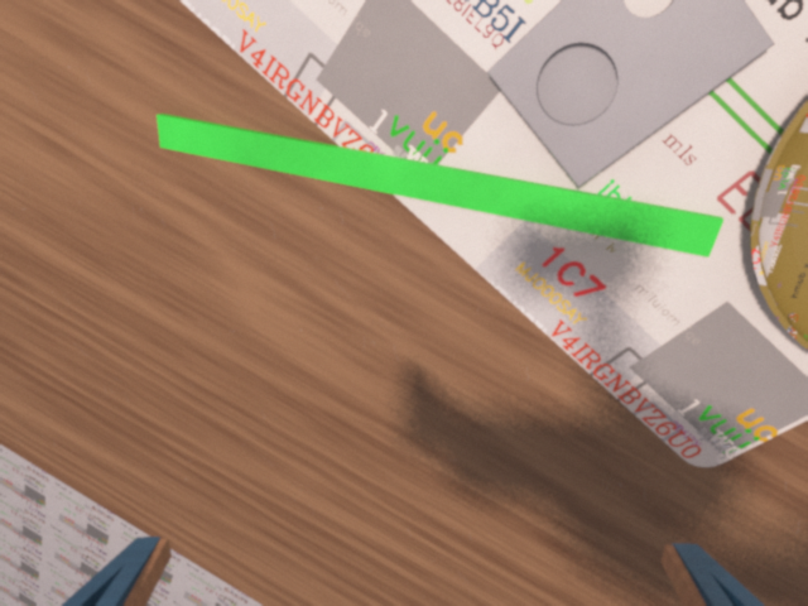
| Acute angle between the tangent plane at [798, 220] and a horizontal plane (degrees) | 1 deg |
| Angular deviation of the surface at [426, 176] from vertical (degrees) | 90 deg |
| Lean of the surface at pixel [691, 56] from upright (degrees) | 90 deg |
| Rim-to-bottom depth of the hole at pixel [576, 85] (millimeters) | 5 millimeters |
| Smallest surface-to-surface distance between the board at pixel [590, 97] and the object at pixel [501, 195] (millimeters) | 3 millimeters |
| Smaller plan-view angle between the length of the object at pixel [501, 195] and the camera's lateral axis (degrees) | 6 deg |
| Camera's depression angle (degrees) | 58 deg |
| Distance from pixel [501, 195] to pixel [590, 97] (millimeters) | 53 millimeters |
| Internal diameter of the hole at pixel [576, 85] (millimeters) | 30 millimeters |
